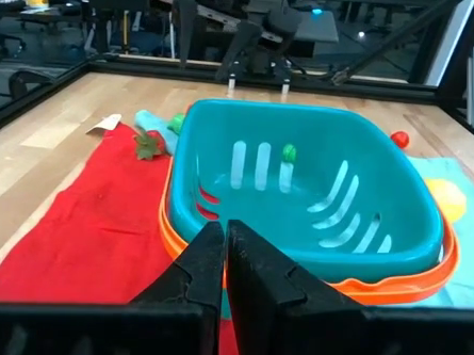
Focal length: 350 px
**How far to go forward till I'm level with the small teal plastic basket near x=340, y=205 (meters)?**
around 0.198 m

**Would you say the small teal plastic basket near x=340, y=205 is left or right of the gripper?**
right

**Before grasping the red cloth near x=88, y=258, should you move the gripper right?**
no

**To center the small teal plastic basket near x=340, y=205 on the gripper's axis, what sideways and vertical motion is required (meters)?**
right 0.128 m; down 0.080 m

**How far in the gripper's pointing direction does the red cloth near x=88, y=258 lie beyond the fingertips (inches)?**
around 5.5 in

